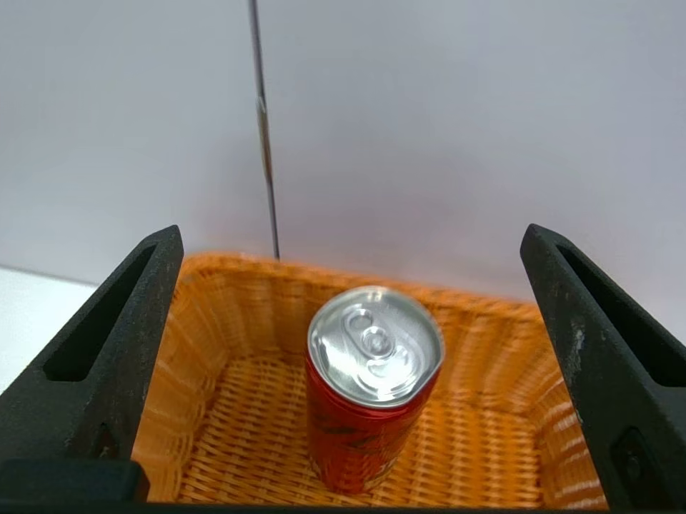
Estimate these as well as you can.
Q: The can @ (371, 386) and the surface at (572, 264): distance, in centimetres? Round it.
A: 10 cm
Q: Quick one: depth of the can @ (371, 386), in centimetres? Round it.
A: 19 cm
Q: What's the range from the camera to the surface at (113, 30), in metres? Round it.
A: 0.22 m
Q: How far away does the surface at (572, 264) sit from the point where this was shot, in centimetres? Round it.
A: 11 cm
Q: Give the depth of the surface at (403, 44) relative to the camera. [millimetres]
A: 203 mm
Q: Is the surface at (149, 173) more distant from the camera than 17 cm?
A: yes
